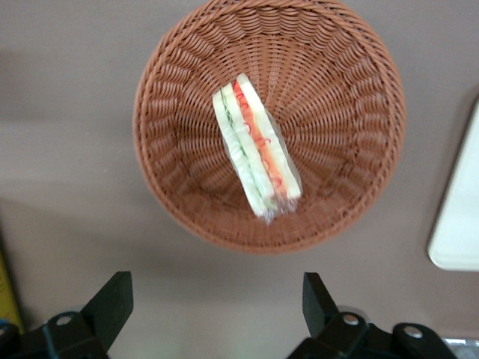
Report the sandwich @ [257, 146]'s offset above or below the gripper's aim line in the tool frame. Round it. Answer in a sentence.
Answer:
In the wrist camera image, the vertical offset of the sandwich @ [257, 146] from the gripper's pointing line is 3 inches up.
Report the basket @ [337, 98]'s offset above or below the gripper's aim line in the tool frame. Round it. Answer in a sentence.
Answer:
In the wrist camera image, the vertical offset of the basket @ [337, 98] from the gripper's pointing line is 5 inches up.
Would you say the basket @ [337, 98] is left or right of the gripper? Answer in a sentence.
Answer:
Relative to my fingers, the basket @ [337, 98] is on my right.
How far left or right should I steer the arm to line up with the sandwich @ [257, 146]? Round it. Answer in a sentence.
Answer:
Relative to the jaws, the side-to-side position of the sandwich @ [257, 146] is 1 inch to the right.
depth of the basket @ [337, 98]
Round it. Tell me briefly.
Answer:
The depth of the basket @ [337, 98] is 13 inches.
